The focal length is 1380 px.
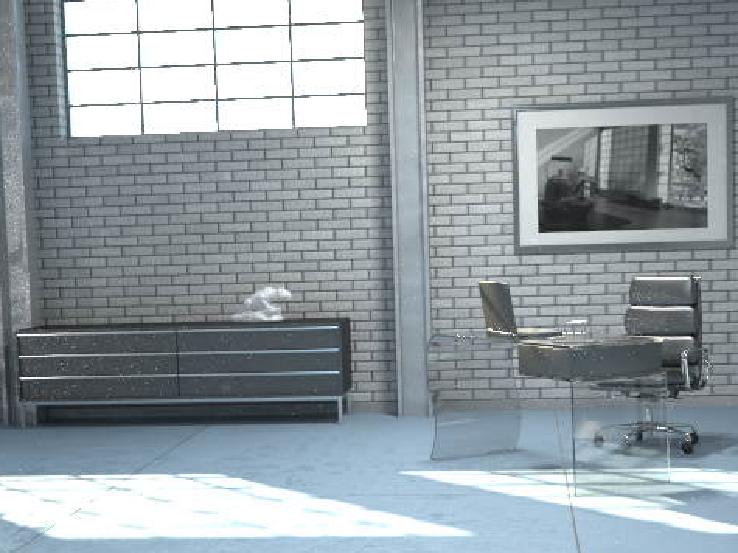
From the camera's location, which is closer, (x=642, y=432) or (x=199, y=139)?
(x=642, y=432)

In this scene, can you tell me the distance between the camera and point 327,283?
9.73 metres

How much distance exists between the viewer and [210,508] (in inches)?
256

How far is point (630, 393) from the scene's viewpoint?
6.66 metres

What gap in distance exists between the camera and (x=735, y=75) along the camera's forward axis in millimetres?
9367

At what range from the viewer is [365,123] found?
32.2 ft

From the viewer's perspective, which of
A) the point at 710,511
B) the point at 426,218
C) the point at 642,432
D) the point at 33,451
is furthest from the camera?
the point at 426,218

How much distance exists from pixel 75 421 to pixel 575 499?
14.8 feet

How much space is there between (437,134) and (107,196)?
7.82 ft

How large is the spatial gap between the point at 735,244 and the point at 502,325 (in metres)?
2.89

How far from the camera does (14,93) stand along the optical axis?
962cm

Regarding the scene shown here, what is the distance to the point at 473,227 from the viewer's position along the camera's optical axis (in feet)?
31.5

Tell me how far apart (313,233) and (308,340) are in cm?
88

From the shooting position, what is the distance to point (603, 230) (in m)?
9.48

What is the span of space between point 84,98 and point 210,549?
5210 millimetres

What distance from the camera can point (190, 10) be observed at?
32.7 ft

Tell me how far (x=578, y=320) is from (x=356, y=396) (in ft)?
5.41

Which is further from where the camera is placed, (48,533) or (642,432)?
(642,432)

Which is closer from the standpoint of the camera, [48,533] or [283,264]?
[48,533]

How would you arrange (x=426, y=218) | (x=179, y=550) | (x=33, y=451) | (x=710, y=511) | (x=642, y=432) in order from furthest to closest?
(x=426, y=218) → (x=33, y=451) → (x=642, y=432) → (x=710, y=511) → (x=179, y=550)

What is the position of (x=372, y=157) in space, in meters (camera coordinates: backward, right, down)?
(-9.66, 0.02, -0.82)

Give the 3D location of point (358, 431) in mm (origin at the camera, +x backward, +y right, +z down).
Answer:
(-8865, -71, 1000)

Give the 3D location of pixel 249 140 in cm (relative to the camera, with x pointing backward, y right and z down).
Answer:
(-975, -84, -95)
